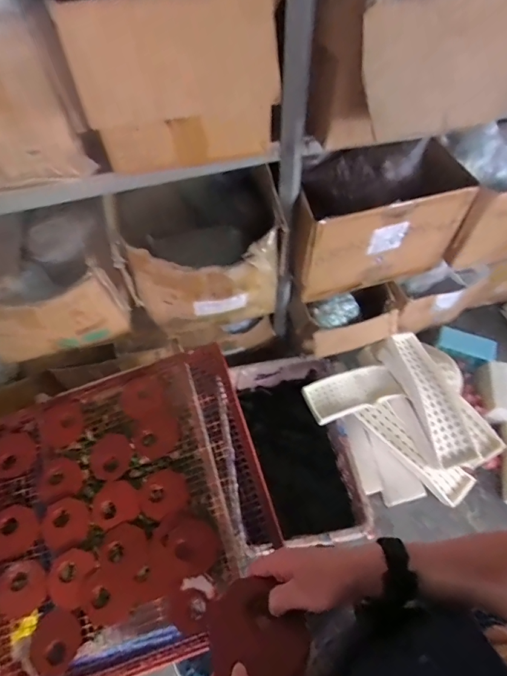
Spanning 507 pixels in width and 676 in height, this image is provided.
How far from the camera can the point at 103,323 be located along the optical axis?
3.239ft

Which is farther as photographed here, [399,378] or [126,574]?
[399,378]

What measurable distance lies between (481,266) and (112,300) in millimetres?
1220

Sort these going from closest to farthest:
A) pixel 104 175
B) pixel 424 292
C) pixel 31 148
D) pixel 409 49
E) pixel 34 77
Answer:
pixel 34 77 → pixel 31 148 → pixel 104 175 → pixel 409 49 → pixel 424 292

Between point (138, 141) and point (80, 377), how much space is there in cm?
79.6

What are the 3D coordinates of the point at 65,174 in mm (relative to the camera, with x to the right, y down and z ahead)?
(-395, -343, 799)

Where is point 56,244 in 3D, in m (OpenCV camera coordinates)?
(-0.486, -0.230, 0.940)

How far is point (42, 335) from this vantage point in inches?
39.31

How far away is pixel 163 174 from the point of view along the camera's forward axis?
2.810ft

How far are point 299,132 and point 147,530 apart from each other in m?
0.915

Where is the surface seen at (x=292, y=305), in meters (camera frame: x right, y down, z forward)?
(0.140, -0.116, 1.369)

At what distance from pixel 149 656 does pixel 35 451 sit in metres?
0.511

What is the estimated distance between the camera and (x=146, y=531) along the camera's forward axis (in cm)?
81.2

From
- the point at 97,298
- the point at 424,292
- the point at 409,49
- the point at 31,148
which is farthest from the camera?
the point at 424,292

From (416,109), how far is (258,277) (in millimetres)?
831

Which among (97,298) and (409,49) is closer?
(97,298)

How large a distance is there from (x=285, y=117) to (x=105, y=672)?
45.19 inches

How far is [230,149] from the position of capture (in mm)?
799

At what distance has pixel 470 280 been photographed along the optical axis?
4.528 ft

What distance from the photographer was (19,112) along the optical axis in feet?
2.219

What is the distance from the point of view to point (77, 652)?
742 mm

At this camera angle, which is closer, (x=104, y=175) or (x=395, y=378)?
(x=104, y=175)

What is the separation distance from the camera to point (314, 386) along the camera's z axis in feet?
4.385
